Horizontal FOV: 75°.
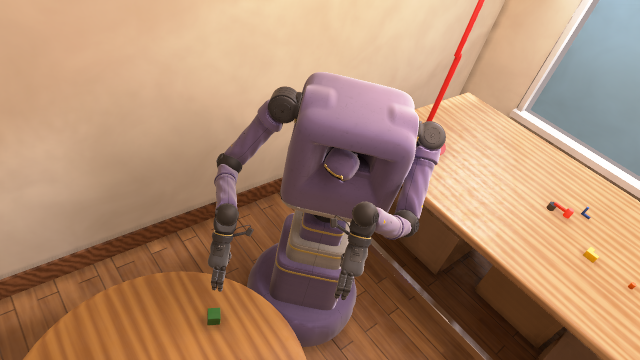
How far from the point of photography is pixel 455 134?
93.24 inches

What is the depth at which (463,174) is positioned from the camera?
209.3cm

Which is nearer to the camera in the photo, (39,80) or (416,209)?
(416,209)

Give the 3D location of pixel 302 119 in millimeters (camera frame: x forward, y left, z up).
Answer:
(1316, 55, 191)

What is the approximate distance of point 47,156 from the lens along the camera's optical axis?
1.662 meters

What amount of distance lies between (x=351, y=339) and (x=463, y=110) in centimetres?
152.6

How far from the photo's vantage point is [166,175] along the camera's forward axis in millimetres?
2127

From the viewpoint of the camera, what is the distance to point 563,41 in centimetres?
296.5

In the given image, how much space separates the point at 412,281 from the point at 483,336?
1.801 ft

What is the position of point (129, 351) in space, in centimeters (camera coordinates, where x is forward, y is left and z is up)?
(130.1, 59.5, -53.5)

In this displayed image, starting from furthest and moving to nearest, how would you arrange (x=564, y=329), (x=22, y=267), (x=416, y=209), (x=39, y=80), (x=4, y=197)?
(x=564, y=329), (x=22, y=267), (x=4, y=197), (x=39, y=80), (x=416, y=209)

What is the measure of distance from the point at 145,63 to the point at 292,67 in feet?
2.563

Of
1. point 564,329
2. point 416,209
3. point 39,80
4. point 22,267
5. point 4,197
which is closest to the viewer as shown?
point 416,209

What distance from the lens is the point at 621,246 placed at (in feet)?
6.324

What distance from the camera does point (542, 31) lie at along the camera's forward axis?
10.035 ft

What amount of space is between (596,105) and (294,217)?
7.927 feet

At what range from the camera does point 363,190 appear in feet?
4.842

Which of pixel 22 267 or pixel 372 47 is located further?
pixel 372 47

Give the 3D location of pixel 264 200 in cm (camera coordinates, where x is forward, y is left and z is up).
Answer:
(275.8, 36.7, -13.6)

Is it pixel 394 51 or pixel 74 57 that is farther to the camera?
pixel 394 51

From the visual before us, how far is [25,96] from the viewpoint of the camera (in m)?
1.472

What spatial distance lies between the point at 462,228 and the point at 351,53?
1.227 metres

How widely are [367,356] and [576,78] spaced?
2439 mm
